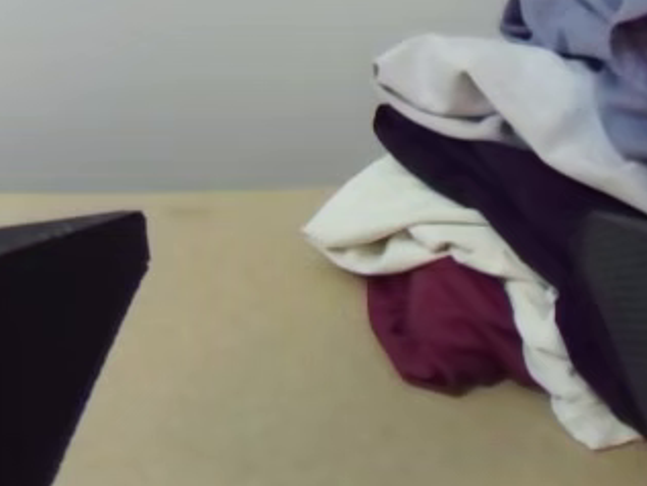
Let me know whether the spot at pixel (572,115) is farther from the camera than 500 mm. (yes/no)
No.
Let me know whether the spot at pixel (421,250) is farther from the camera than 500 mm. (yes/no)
No.
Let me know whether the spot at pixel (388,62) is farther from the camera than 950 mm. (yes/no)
No.
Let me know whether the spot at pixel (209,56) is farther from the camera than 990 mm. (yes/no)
No.
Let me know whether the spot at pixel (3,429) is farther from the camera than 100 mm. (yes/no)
No.
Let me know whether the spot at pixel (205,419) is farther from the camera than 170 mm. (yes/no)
Yes.
